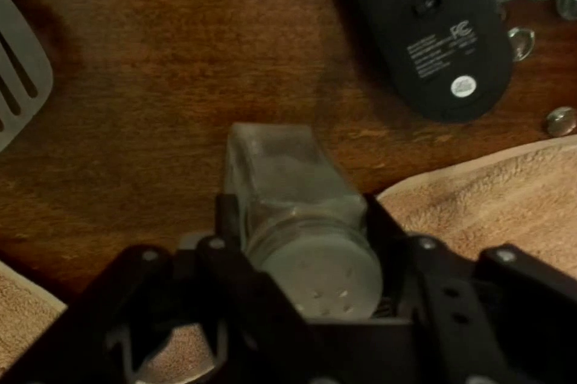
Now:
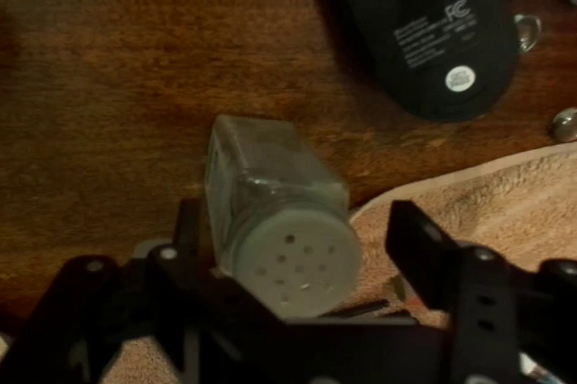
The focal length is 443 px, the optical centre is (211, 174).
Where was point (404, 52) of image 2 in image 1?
[416, 64]
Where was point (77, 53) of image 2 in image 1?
[135, 67]
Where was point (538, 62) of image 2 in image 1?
[532, 67]
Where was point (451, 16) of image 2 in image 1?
[455, 34]
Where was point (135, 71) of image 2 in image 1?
[184, 80]
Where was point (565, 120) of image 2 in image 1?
[558, 117]
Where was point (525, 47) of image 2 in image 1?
[521, 56]
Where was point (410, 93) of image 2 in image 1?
[421, 98]
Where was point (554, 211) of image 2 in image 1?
[548, 197]
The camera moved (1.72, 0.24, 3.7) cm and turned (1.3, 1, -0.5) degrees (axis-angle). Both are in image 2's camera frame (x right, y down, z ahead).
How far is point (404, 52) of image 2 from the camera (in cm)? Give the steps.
Same point in image 1: (416, 64)
Lens distortion: small
Corrected for the turn = (416, 64) rotated by (-1.3, -1, 0.5) degrees = (407, 77)
Shift in y = 77 - 52 = 25 px
Pixels from centre = 77 - 174 = -97 px
Depth = (focal length · move down - pixels from centre · move ahead) / shift = (443 · 0.24 - (-97) · 3.7) / 25 = (106.32 - (-358.9)) / 25 = 465.22 / 25 = 18.6 cm
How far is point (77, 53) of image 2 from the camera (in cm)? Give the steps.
Same point in image 1: (135, 67)
Lens distortion: small
Corrected for the turn = (135, 67) rotated by (-1.3, -1, 0.5) degrees = (128, 77)
Shift in x = 128 - 77 = 51 px
Pixels from centre = 128 - 211 = -83 px
Depth = (focal length · move right - pixels from centre · move ahead) / shift = (443 · 1.72 - (-83) · 3.7) / 51 = (761.96 - (-307.1)) / 51 = 1069.06 / 51 = 21.0 cm
